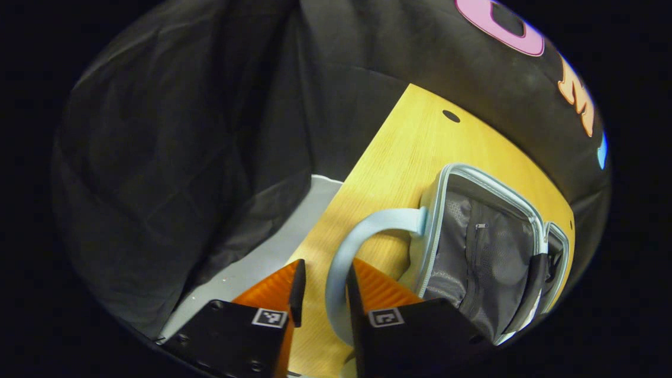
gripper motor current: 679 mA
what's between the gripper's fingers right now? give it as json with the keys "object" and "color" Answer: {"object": "handle", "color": "light blue"}
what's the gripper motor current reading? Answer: the gripper motor current is 679 mA.
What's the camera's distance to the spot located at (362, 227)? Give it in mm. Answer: 157
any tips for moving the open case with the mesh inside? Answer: close it up first so nothing can fall out, then lift it slowly by its handle.
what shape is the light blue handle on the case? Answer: it's a curved arch, kind of like a c.
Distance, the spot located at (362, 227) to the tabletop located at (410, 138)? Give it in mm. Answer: 248
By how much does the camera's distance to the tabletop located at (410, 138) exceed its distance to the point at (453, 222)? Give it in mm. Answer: 126
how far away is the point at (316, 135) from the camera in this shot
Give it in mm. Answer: 695
